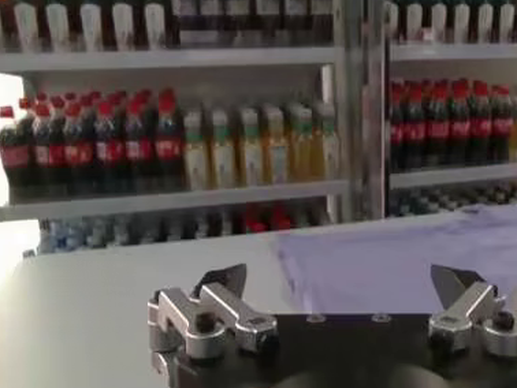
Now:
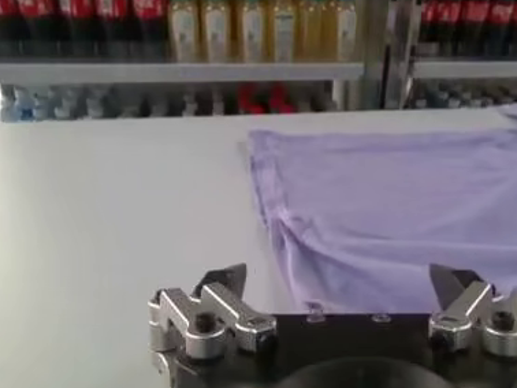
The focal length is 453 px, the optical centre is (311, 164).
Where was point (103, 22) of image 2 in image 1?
[131, 164]
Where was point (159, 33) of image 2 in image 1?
[176, 168]
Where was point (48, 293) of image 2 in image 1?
[121, 361]
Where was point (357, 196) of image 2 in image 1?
[328, 287]
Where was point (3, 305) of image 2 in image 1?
[93, 369]
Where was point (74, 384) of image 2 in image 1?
out of view
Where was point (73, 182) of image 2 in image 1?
[126, 291]
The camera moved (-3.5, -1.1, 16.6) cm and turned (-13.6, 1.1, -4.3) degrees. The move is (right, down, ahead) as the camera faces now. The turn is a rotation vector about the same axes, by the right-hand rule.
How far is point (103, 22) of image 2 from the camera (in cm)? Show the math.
Match in image 1: (131, 164)
Lens distortion: small
Without the rotation = (131, 164) rotated by (13.6, -1.1, 4.3) degrees = (119, 39)
Parallax in y = 39 - 22 = 17 px
Pixels from centre = 39 - 164 = -125 px
Depth = (focal length × move down - pixels from centre × move ahead) / parallax = (453 × (-1.1) - (-125) × 16.6) / 17 = (-498.3 - (-2075)) / 17 = 1576.7 / 17 = 92.7 cm
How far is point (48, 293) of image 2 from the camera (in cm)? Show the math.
Match in image 1: (121, 361)
Lens distortion: small
Without the rotation = (121, 361) rotated by (13.6, -1.1, 4.3) degrees = (114, 230)
Parallax in x = 114 - 48 = 66 px
Pixels from centre = 114 - 311 = -197 px
Depth = (focal length × move right - pixels from centre × move ahead) / parallax = (453 × (-3.5) - (-197) × 16.6) / 66 = (-1585.5 - (-3270.2)) / 66 = 1684.7 / 66 = 25.5 cm
